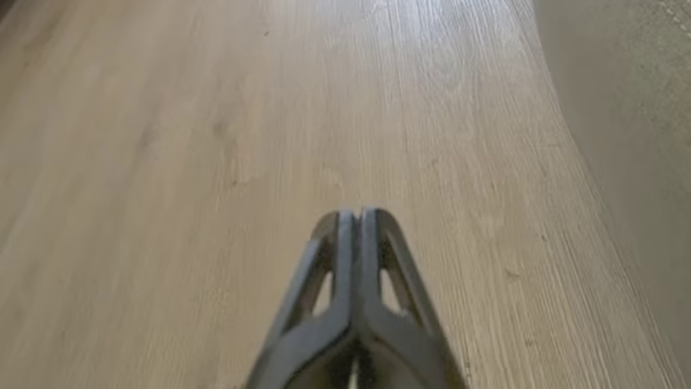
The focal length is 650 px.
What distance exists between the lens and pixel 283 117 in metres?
0.996

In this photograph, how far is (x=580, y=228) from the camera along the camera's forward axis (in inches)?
24.81

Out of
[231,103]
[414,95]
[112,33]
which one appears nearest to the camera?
[414,95]

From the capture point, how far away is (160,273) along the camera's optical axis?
893 millimetres

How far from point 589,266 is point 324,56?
601mm

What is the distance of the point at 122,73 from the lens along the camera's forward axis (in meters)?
1.402

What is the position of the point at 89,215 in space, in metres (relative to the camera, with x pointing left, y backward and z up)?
(0.418, -1.086, -0.032)

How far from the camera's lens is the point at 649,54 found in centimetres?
27.4

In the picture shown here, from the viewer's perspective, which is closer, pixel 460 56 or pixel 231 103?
pixel 460 56

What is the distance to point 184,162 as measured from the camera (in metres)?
1.052

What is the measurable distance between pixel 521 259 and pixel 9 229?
94.0 centimetres

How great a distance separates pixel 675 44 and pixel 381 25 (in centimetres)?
80.3

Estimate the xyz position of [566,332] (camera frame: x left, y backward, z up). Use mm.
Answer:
(-188, -576, -117)

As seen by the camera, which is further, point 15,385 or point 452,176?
point 15,385

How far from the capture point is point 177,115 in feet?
3.804

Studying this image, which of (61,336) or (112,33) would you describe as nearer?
(61,336)

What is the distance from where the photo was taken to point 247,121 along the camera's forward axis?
1036 mm

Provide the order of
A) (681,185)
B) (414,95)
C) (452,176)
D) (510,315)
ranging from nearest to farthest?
(681,185)
(510,315)
(452,176)
(414,95)

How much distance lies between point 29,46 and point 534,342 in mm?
1739

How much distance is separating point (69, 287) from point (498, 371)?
2.174 ft

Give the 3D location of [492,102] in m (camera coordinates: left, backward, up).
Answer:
(-0.180, -0.798, 0.113)

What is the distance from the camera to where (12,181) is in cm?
131.0

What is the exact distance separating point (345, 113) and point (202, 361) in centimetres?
37.9
